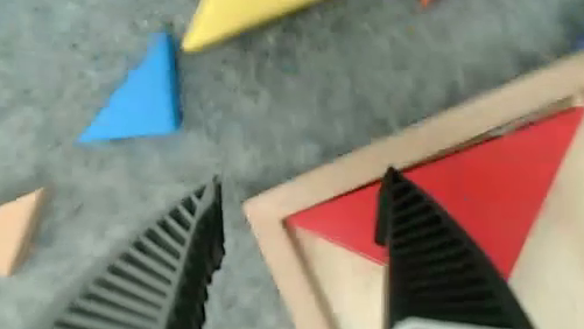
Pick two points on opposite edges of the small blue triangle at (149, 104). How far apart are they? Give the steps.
True span ≈ 1.9 cm
Edge pixels: (121, 84), (178, 126)
Apparent span = √((178 − 121)² + (126 − 84)²) = 71 px
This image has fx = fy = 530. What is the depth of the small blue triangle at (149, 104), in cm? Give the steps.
Depth = focal length × true span / apparent span = 530 × 1.9 / 71 = 14.2 cm
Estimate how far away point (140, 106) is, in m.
0.142
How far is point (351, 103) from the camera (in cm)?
14.0
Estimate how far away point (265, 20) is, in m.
0.136
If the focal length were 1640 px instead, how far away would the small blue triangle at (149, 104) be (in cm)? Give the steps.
Depth = focal length × true span / apparent span = 1640 × 1.9 / 71 = 43.9 cm
